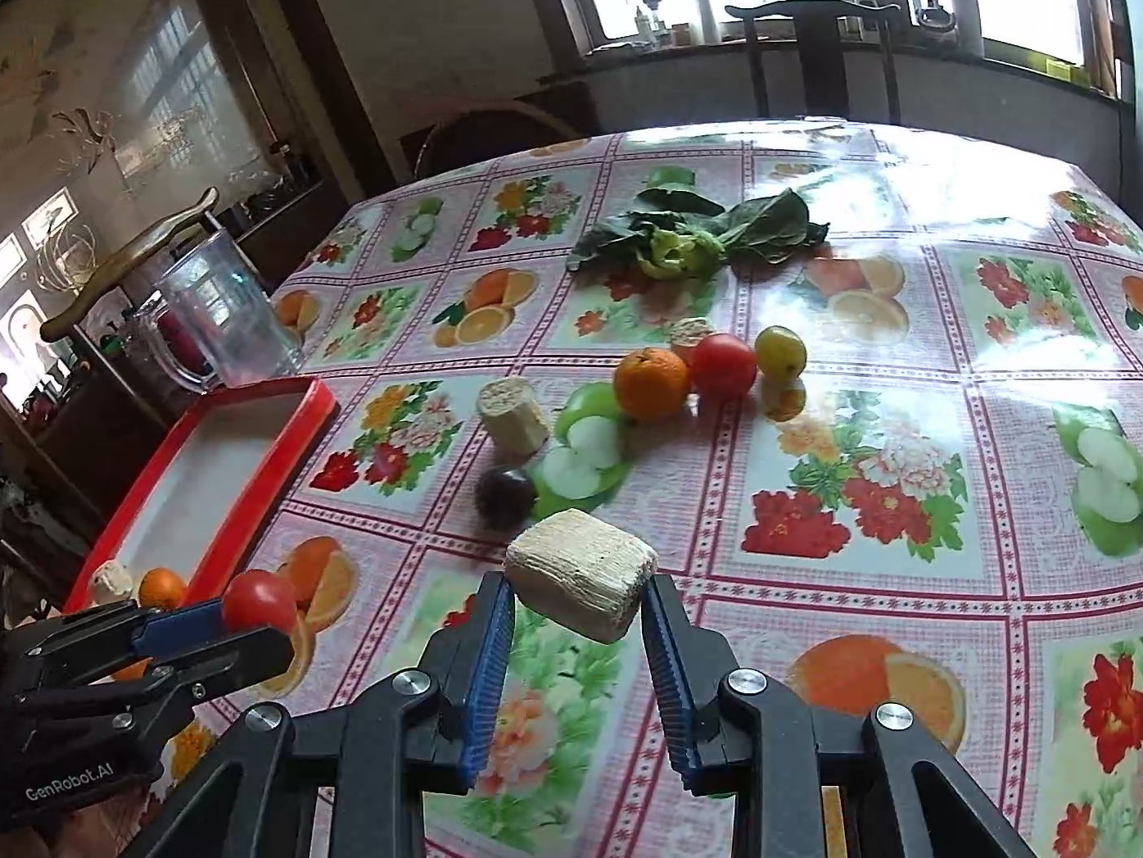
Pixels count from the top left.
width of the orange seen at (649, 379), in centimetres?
3.4

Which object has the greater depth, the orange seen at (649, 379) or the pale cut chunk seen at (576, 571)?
orange

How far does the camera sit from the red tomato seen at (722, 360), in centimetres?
21.4

